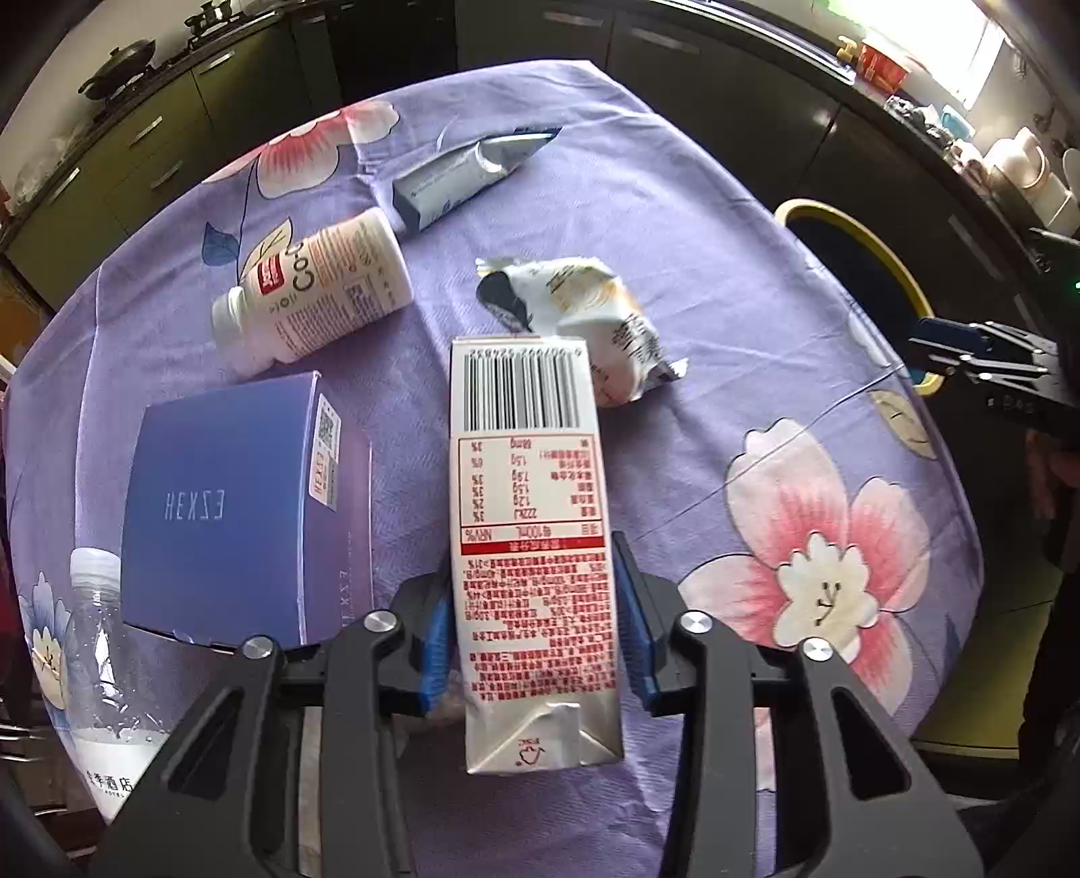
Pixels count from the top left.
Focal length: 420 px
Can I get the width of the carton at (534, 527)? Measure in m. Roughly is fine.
Best guess: 0.04m.

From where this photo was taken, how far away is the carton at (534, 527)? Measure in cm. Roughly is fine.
The camera is 9cm from the carton at (534, 527).

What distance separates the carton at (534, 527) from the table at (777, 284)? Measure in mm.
My estimate is 204mm.

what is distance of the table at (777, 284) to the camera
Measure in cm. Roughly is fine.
Roughly 20cm from the viewpoint.

